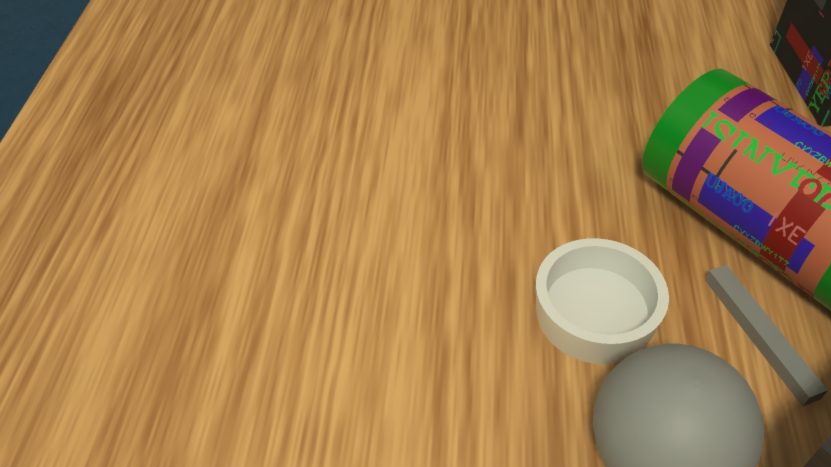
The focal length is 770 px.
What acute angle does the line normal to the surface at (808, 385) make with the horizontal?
89°.
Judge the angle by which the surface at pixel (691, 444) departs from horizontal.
37°.
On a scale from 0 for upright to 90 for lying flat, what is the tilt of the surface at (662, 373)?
67°.
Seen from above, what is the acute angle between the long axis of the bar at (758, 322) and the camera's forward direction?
19°.
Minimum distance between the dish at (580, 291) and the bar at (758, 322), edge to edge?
0.03 m.
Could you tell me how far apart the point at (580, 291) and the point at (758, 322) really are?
0.07 m.
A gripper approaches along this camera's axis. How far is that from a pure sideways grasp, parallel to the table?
49°.
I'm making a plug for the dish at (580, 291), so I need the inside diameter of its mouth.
0.05 m.
